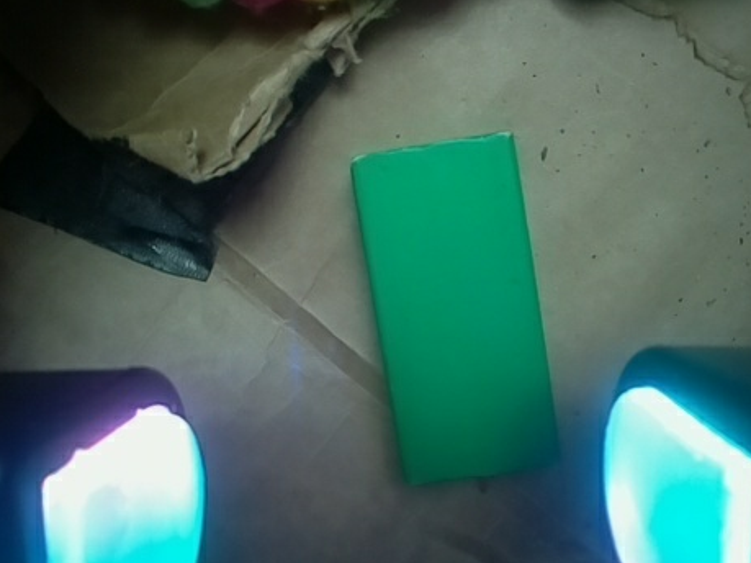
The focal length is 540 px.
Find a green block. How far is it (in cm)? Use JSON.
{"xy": [440, 205], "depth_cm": 12.9}
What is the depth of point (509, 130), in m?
0.144
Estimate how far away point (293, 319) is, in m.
0.144
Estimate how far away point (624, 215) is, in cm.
14.2
